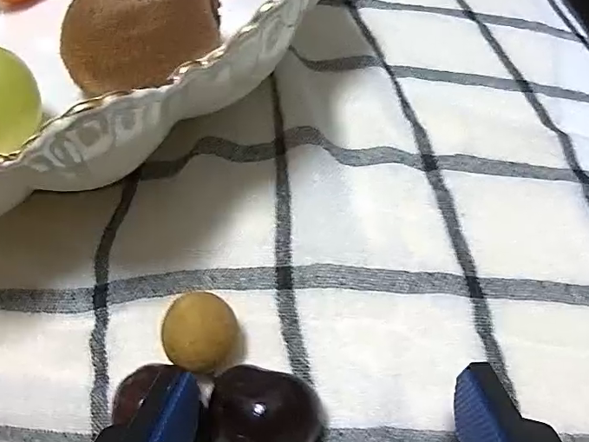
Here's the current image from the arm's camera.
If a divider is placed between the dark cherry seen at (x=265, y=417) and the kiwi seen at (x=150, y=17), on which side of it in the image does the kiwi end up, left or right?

left

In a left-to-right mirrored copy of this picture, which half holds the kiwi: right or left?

right

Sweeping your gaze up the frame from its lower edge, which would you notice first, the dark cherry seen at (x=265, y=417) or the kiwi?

the dark cherry

